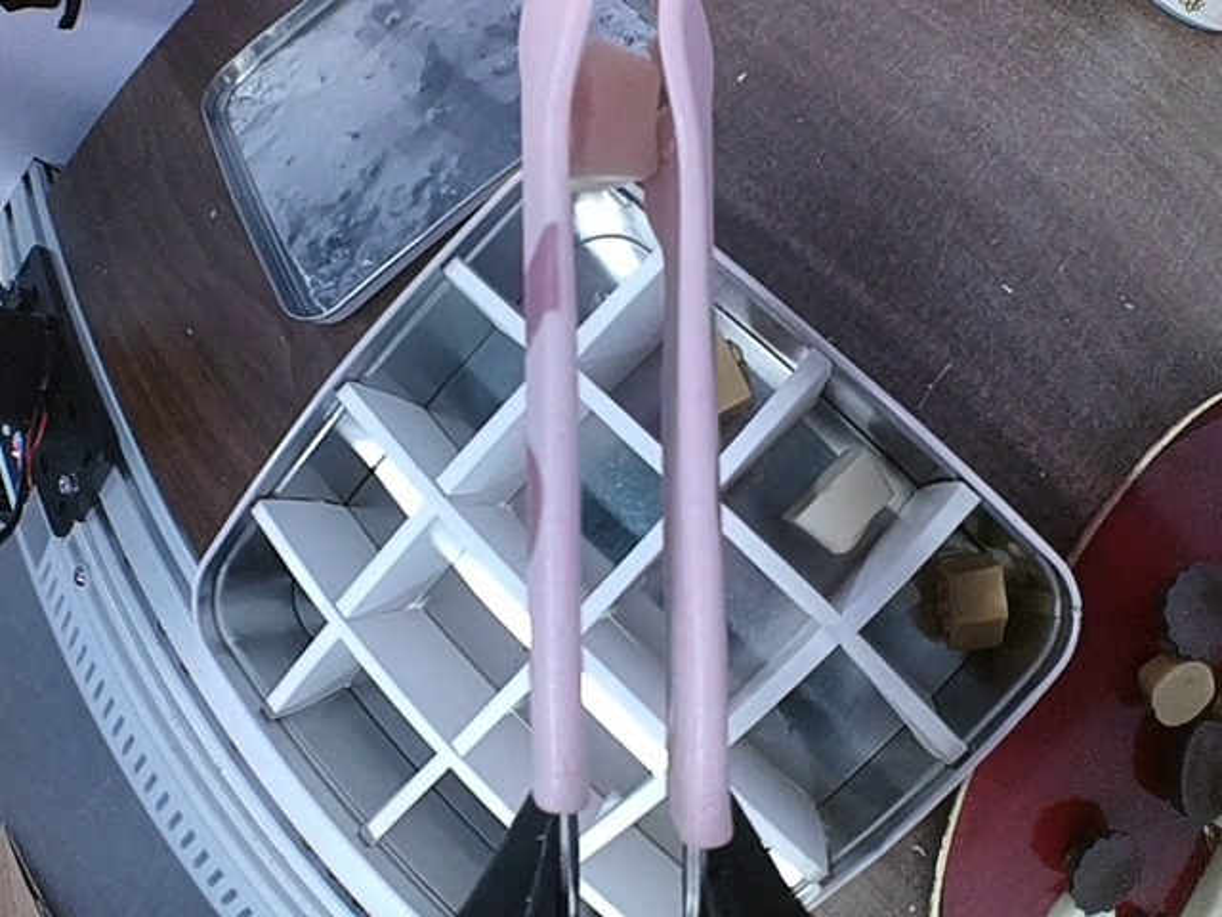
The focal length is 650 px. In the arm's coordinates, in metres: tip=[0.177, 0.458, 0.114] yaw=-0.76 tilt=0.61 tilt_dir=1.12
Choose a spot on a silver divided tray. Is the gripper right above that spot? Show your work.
Silver divided tray: at (363, 593)
Going straight down, the gripper lands at: (677, 721)
Error right in the image: about -0.081 m
Error up in the image: about 0.030 m
Image right, in the arm's axes = (cos(yaw), sin(yaw)) = (cos(-0.76), sin(-0.76)) = (0.725, -0.689)
Image up, in the arm's axes = (-sin(yaw), cos(yaw)) = (0.689, 0.725)
Move = error right * image right + error up * image up = -0.081 * (0.725, -0.689) + 0.030 * (0.689, 0.725) = (-0.038, 0.078) m
New position = tip + move = (0.177, 0.458) + (-0.038, 0.078) = (0.139, 0.536) m
Length of the move = sqrt((-0.038)^2 + 0.078^2) = 0.087 m
Lined up (within 0.02 m)? 0.087 >= 0.02, so no
